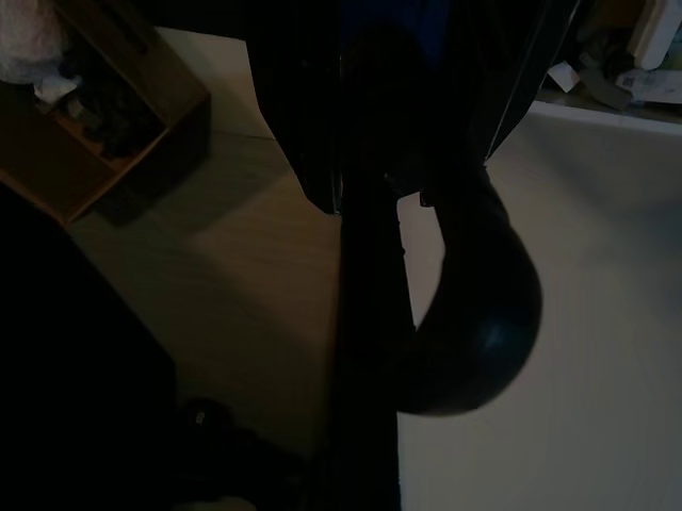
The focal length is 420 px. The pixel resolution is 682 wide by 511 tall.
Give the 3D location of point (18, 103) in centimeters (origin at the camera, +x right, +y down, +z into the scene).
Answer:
(-50.0, -24.4, 63.9)

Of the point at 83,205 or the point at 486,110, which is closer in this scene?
the point at 486,110

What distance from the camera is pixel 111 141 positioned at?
67.8cm

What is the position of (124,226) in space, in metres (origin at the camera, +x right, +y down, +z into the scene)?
(-0.438, -0.071, 0.836)

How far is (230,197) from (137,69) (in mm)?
284

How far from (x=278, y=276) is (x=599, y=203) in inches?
24.20

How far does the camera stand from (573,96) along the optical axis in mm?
622

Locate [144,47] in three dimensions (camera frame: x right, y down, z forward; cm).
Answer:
(-28.0, -30.3, 58.7)

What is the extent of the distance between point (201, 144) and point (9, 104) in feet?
0.92

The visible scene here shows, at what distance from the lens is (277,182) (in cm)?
77.7

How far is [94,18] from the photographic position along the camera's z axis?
518mm

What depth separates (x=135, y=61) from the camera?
1.831 ft

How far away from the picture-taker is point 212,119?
2.385ft

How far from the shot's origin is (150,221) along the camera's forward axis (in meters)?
0.83

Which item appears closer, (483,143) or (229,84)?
(483,143)

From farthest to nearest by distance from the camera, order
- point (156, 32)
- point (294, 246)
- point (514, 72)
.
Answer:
point (294, 246) > point (156, 32) > point (514, 72)

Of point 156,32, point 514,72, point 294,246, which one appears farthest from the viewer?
point 294,246

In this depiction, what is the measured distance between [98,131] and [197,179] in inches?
6.95

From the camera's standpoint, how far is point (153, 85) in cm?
57.1

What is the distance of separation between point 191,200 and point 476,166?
810mm

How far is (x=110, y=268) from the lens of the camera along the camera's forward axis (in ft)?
2.92

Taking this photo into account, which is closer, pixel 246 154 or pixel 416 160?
pixel 416 160

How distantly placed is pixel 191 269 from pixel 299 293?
0.23 metres
